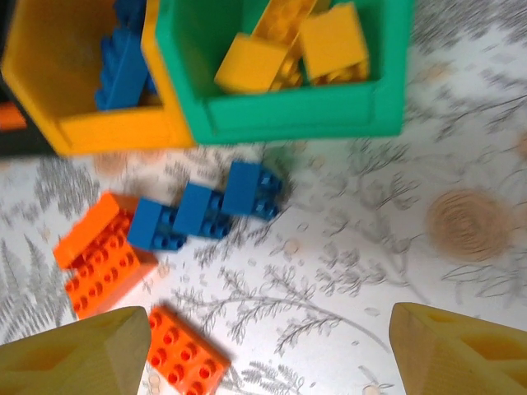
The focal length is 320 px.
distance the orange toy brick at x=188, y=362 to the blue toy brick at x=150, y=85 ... 192 millimetres
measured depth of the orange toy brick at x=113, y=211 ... 214 millimetres
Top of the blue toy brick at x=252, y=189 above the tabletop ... 31 millimetres
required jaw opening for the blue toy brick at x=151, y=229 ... 36 millimetres
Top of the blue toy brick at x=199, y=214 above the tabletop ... 31 millimetres
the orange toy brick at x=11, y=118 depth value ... 273 millimetres
